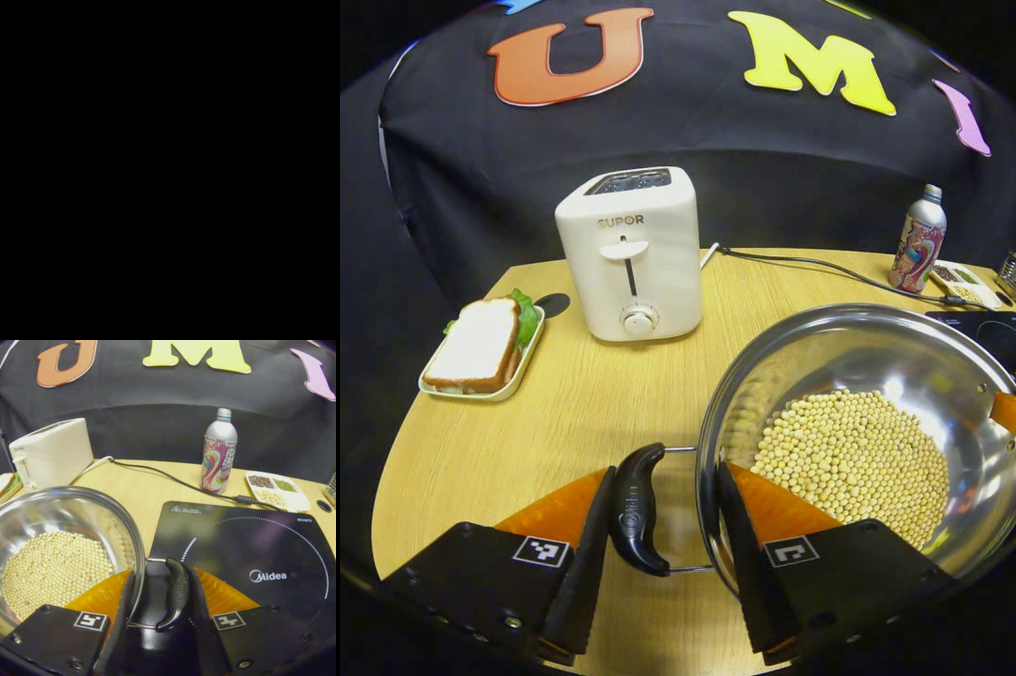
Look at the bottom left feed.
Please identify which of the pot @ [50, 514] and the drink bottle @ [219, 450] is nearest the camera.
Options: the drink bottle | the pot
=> the pot
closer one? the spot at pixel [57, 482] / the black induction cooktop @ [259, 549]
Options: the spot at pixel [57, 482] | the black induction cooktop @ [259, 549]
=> the black induction cooktop @ [259, 549]
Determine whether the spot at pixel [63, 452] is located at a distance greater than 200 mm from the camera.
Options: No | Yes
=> Yes
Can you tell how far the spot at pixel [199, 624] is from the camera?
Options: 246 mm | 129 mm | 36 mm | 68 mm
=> 68 mm
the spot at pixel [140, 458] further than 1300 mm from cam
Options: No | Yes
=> No
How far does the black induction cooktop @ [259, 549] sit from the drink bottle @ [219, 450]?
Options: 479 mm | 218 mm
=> 218 mm
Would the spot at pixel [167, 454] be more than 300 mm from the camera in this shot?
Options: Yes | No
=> Yes
